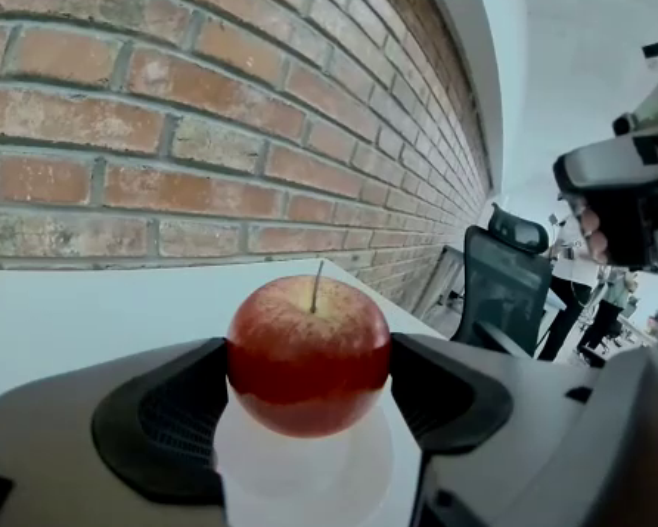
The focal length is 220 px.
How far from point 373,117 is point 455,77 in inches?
19.45

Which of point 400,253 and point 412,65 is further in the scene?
point 400,253

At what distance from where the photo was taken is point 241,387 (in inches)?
2.88

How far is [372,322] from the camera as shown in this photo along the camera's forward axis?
0.082 meters

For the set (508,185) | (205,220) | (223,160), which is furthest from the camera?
(508,185)

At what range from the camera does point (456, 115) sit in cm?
66.2

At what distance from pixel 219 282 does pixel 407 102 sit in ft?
1.752

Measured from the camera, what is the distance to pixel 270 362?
0.068 meters

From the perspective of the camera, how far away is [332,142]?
33.0 cm

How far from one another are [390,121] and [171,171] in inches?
16.69

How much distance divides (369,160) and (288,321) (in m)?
0.426

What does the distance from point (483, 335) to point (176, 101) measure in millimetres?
717

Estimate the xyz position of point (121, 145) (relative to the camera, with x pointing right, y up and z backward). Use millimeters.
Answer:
(-195, 107, -141)

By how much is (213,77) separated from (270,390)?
27.6 centimetres

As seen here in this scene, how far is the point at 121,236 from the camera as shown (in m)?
0.179

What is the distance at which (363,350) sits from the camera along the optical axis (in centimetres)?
7.5

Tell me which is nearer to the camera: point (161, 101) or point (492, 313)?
point (161, 101)

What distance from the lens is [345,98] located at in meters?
0.303

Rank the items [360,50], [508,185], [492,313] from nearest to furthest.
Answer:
[360,50], [492,313], [508,185]

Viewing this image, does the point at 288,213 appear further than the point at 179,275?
Yes

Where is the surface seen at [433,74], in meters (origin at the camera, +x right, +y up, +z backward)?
(0.290, 0.492, -0.445)

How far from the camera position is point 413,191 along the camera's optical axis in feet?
2.092

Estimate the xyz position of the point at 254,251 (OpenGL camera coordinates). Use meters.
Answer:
(-0.112, 0.017, -0.323)
